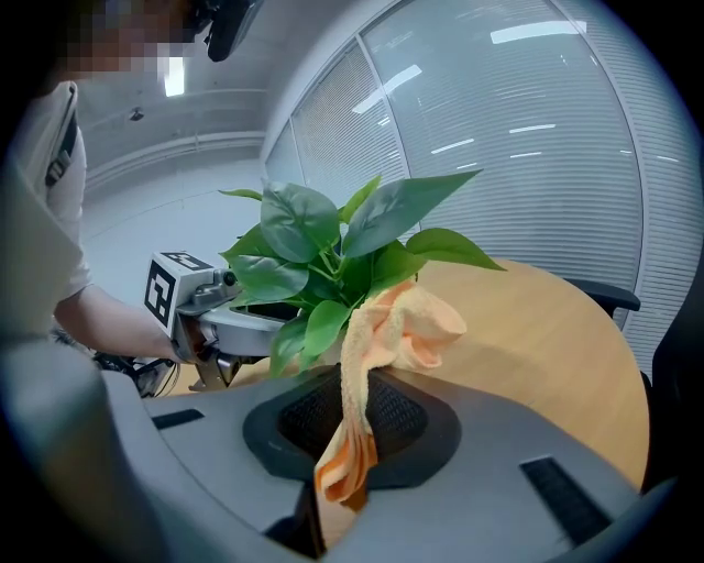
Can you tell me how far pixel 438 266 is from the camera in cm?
53.7

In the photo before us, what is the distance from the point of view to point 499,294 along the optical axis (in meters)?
0.271

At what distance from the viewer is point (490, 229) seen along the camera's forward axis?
23.94 inches

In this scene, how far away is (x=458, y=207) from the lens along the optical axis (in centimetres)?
68.2

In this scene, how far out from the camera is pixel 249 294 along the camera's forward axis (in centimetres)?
11.4

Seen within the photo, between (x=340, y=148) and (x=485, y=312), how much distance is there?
1357 mm

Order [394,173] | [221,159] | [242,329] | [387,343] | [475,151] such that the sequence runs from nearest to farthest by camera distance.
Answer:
[387,343] < [242,329] < [475,151] < [394,173] < [221,159]

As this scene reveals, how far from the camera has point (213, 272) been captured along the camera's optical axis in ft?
0.521

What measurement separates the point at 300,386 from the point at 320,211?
112 mm

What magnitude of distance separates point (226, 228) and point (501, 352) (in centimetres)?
305.0

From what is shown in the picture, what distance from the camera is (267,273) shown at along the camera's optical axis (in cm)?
11.6

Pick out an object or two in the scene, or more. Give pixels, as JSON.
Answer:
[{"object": "orange cloth", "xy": [406, 321]}]

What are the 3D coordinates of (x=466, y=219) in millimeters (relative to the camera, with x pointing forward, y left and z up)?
(671, -534, 289)

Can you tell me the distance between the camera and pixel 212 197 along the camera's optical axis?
6.541 ft

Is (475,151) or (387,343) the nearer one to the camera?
(387,343)

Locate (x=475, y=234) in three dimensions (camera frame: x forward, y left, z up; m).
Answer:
(0.665, -0.573, 0.215)

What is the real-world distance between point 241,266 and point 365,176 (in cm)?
112.5

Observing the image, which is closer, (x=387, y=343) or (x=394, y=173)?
(x=387, y=343)
